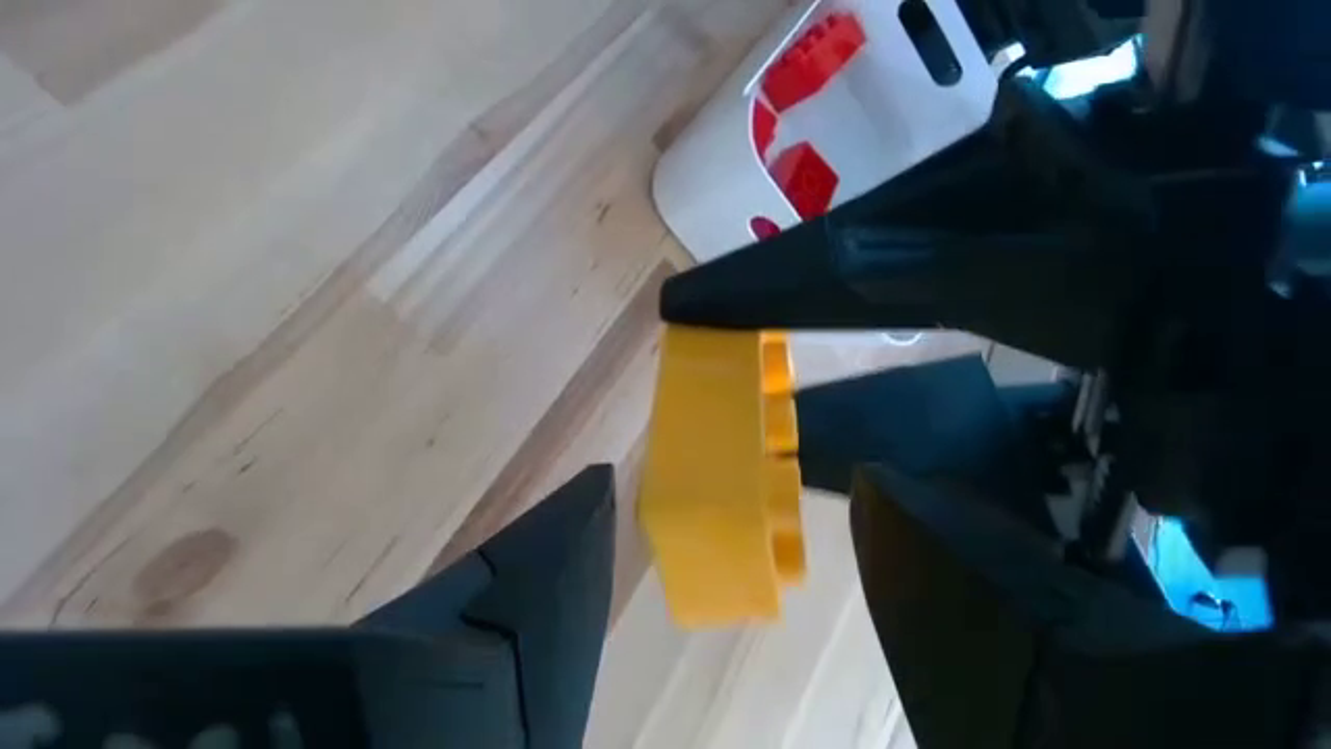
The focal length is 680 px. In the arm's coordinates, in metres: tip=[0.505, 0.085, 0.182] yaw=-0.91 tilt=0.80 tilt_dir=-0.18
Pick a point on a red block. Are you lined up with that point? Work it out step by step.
Red block: at (824, 48)
Spot straight below the gripper: (742, 490)
Offset right in the image ≈ 0.197 m
Offset up in the image ≈ 0.236 m
Image right, in the arm's axes = (cos(yaw), sin(yaw)) = (cos(-0.91), sin(-0.91)) = (0.614, -0.790)
Image up, in the arm's axes = (-sin(yaw), cos(yaw)) = (0.790, 0.614)
Move = offset right × image right + offset up × image up = 0.197 × (0.614, -0.790) + 0.236 × (0.790, 0.614) = (0.307, -0.011) m
Goal = tip + move = (0.505, 0.085) + (0.307, -0.011) = (0.812, 0.074) m
Distance to move = √(0.307² + (-0.011)²) = 0.307 m
Lined up (within 0.02 m)? 0.307 ≥ 0.02, so no
